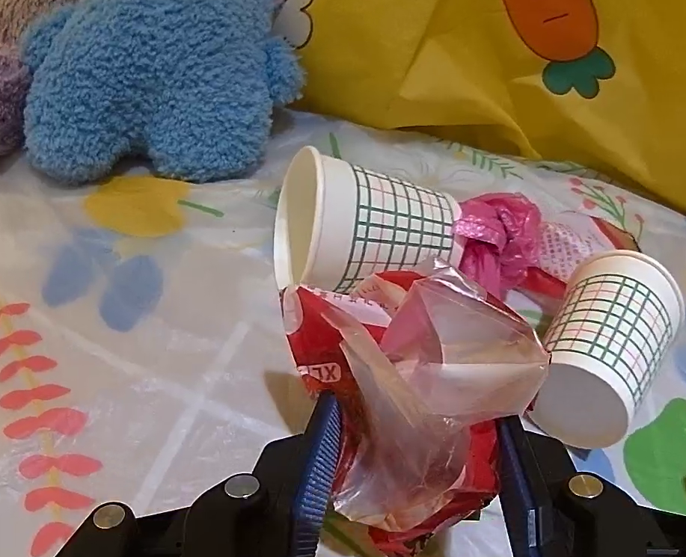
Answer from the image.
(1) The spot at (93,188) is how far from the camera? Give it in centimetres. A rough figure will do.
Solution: 24 cm
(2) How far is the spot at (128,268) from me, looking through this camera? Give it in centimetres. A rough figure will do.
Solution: 20 cm
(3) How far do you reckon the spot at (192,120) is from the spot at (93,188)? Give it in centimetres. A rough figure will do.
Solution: 7 cm
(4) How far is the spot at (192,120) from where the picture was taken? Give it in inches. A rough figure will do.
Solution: 10 in
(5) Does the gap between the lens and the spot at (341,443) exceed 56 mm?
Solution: yep
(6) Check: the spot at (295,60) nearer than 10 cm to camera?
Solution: nope
